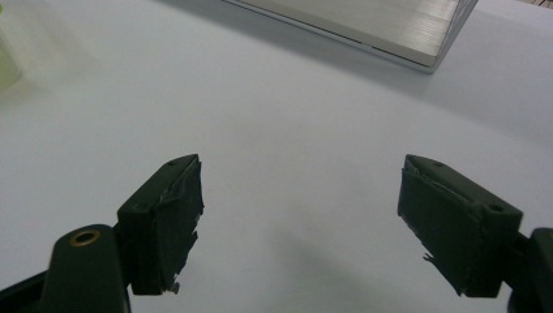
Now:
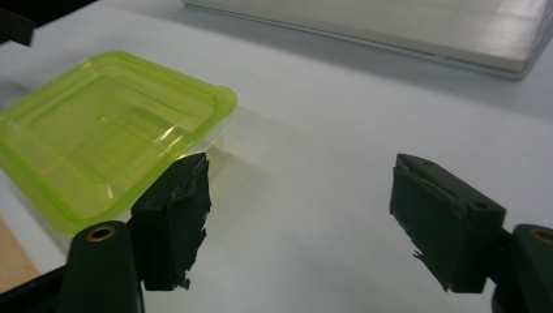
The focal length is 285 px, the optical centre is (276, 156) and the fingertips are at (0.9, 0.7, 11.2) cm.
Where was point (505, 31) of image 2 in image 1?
[422, 28]
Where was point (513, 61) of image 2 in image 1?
[426, 56]
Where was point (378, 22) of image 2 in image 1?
[312, 5]
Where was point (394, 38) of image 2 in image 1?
[325, 22]
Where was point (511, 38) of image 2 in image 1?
[426, 35]
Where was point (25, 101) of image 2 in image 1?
out of view
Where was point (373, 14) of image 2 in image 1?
out of view
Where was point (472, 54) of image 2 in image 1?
[394, 46]
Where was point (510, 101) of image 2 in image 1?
[424, 93]
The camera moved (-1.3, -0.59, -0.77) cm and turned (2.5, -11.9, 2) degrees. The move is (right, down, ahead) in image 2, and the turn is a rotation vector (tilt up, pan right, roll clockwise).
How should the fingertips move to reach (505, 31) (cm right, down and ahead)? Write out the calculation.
In image 1: (422, 28)
Lens distortion: small
Without the rotation = (422, 28) rotated by (-2.5, 11.9, -2) degrees = (497, 19)
Shift in y = 19 − 31 = -12 px
Pixels from centre = 19 − 156 = -137 px
Depth = (focal length × move down − pixels from centre × move ahead) / shift = (285 × (-0.59) − (-137) × (-0.77)) / (-12) = (-168.15 − 105.49) / (-12) = -273.64 / (-12) = 22.8 cm
Right of the camera ≈ 18.6 cm
Down from the camera ≈ -10.1 cm
Offset = (right, down, depth) − fingertips = (18.6, -10.1, 22.8) − (0.9, 0.7, 11.2) = (17.7, -10.8, 11.6) cm
Would closing now pinch that exact spot? no
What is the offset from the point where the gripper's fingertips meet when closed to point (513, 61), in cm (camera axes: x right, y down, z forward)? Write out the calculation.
In image 1: (426, 56)
Lens distortion: small
Without the rotation = (426, 56) rotated by (-2.5, 11.9, -2) degrees = (505, 49)
Shift in y = 49 − 61 = -12 px
Pixels from centre = 49 − 156 = -107 px
Depth = (focal length × move down − pixels from centre × move ahead) / shift = (285 × (-0.59) − (-107) × (-0.77)) / (-12) = (-168.15 − 82.39) / (-12) = -250.54 / (-12) = 20.9 cm
Right of the camera ≈ 17.6 cm
Down from the camera ≈ -7.0 cm
Offset = (right, down, depth) − fingertips = (17.6, -7.0, 20.9) − (0.9, 0.7, 11.2) = (16.7, -7.7, 9.7) cm
Would closing now pinch that exact spot? no
